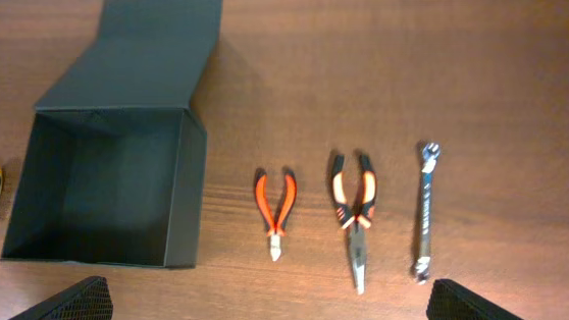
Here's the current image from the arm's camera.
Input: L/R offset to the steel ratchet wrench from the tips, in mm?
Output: 186 right
